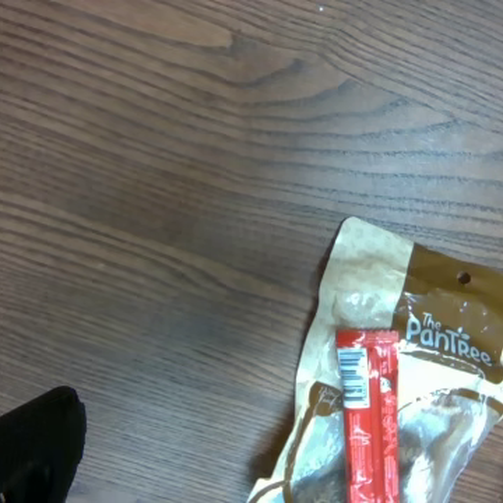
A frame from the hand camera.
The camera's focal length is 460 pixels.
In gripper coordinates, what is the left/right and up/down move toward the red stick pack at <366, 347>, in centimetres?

In gripper coordinates, pointing the fingers straight at the red stick pack at <366, 347> calls for a shift of 2.7cm right and 8.0cm down.

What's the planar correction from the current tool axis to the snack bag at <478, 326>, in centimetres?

The alignment correction needed for the snack bag at <478, 326> in gripper coordinates is 9.2cm right and 7.8cm down.

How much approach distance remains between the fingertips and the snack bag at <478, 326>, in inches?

The along-axis distance from the fingertips to the snack bag at <478, 326> works out to 5.6in.

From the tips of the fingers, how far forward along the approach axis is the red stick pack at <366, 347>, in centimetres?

The axial distance from the jaws to the red stick pack at <366, 347> is 12.6cm.

